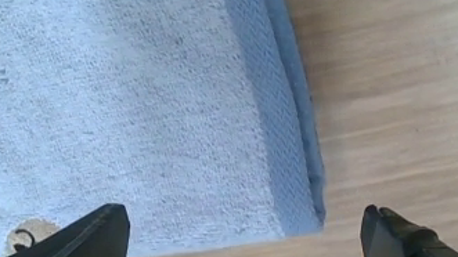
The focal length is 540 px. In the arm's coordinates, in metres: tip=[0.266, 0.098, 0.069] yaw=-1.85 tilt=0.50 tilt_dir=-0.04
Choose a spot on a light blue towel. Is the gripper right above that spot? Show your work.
Light blue towel: pixel (92, 60)
Where the gripper would land: (263, 148)
Offset right in the image ~ -0.064 m
Offset up in the image ~ 0.030 m
Image right, in the arm's axes = (cos(yaw), sin(yaw)) = (cos(-1.85), sin(-1.85)) = (-0.276, -0.961)
Image up, in the arm's axes = (-sin(yaw), cos(yaw)) = (0.961, -0.276)
Move = offset right * image right + offset up * image up = -0.064 * (-0.276, -0.961) + 0.030 * (0.961, -0.276) = (0.046, 0.053) m
New position = tip + move = (0.266, 0.098) + (0.046, 0.053) = (0.312, 0.151) m
Distance to move = sqrt(0.046**2 + 0.053**2) = 0.070 m
Lined up (within 0.02 m)? 0.070 >= 0.02, so no
